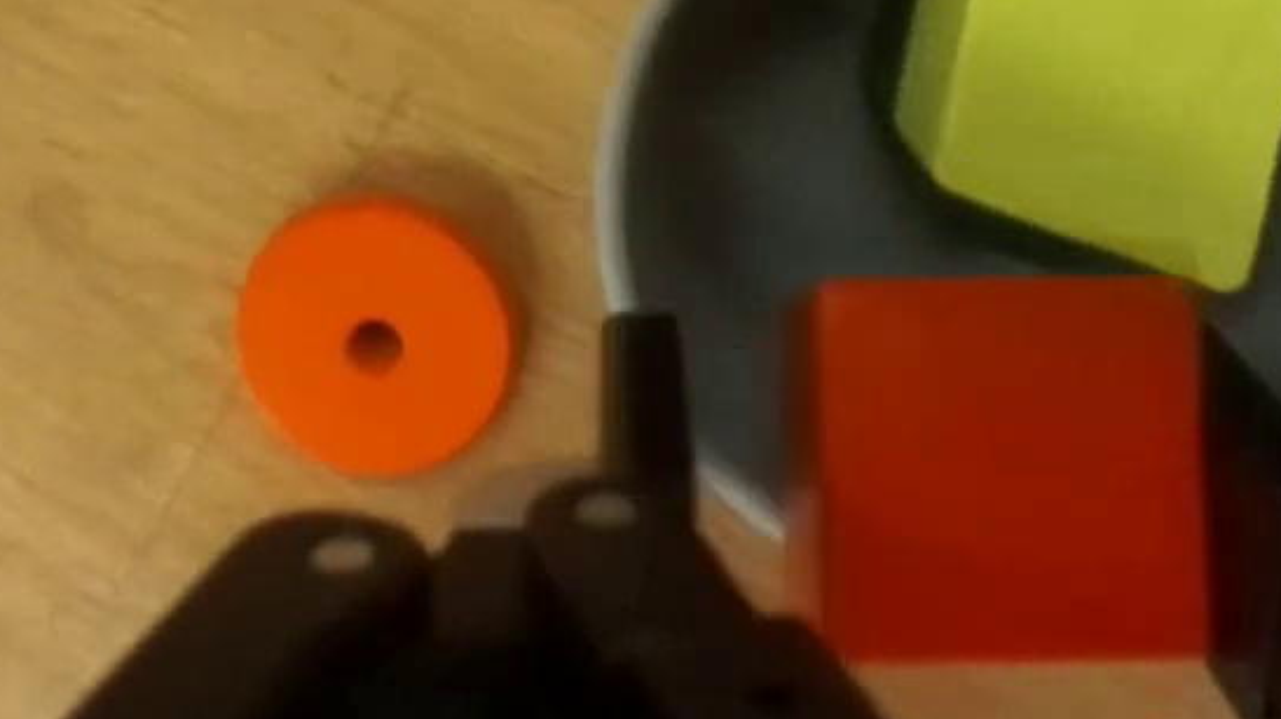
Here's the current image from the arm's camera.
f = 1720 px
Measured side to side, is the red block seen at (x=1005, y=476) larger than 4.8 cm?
No.
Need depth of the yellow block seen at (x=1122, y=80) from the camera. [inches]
6.2 in.
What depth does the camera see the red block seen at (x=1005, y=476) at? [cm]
15.2 cm.
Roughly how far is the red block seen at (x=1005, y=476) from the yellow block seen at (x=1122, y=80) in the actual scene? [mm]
38 mm.
